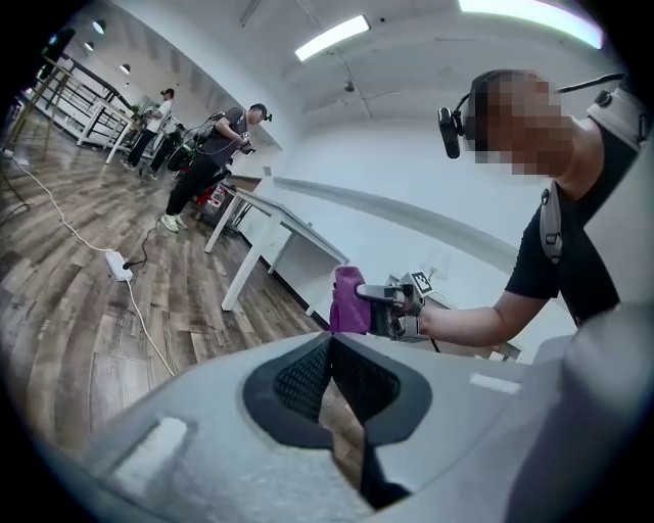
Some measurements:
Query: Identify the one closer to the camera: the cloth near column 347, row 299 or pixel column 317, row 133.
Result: cloth near column 347, row 299
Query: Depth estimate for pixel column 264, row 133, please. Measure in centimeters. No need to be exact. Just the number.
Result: 257
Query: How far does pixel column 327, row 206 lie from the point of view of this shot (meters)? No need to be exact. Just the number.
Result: 1.98
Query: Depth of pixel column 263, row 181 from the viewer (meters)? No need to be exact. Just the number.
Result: 3.13
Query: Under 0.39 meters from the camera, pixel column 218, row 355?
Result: No
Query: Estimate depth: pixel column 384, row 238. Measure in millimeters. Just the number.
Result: 1443
